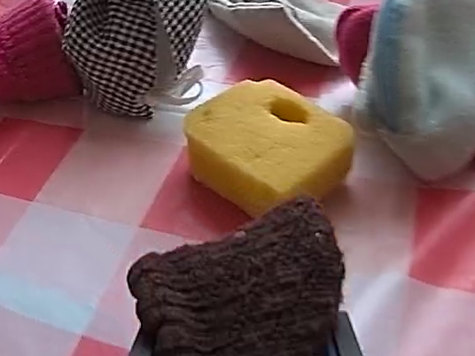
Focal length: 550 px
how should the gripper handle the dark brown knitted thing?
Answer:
Pinch a good fold of the fabric and lift slowly so the knit doesn't snag or stretch.
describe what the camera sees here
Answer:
A yellow sponge-like block with a hole in its top sits on a red and white checked cloth, with a dark brown knitted item in front and several fabric items behind.
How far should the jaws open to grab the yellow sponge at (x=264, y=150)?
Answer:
72 millimeters
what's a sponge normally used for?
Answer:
It's normally used for wiping and scrubbing surfaces or dishes clean.
